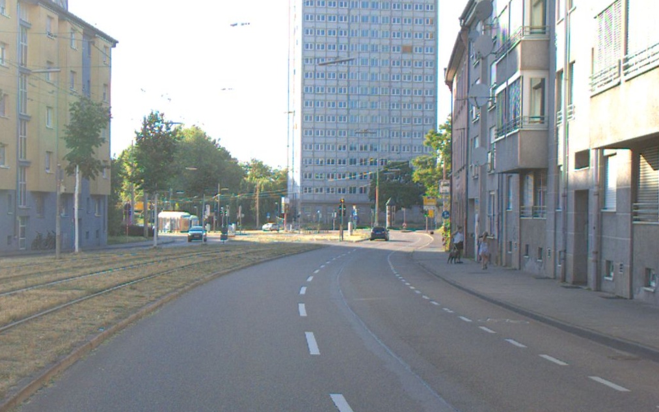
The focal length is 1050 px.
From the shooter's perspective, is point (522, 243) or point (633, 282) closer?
point (633, 282)

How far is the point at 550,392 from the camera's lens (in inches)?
406

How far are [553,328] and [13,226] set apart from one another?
5035 centimetres

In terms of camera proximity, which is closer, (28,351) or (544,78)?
(28,351)

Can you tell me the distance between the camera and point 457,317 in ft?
62.0

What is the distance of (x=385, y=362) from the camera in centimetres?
1199

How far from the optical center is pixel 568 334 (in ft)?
53.9

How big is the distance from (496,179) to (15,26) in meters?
31.3

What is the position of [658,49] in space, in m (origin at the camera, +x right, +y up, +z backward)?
(5.81, 2.64, -19.29)

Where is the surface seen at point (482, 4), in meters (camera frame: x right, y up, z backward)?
(6.65, 8.38, -46.88)

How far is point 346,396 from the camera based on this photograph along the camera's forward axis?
956 cm

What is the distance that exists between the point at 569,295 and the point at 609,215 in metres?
3.30

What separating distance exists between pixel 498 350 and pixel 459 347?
53cm

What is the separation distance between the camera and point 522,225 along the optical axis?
39419mm

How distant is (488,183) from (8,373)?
133 feet

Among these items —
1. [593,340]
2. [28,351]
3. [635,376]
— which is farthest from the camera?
[593,340]

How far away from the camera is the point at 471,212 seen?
187 ft

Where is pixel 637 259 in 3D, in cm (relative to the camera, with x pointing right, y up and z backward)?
(676, -112, -2392)

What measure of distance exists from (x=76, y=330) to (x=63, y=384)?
3.77 meters

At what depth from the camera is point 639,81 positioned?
66.4ft

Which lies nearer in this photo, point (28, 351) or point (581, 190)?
point (28, 351)

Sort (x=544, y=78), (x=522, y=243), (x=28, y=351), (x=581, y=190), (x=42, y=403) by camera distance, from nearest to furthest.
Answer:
(x=42, y=403) < (x=28, y=351) < (x=581, y=190) < (x=544, y=78) < (x=522, y=243)

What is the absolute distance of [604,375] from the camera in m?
11.6
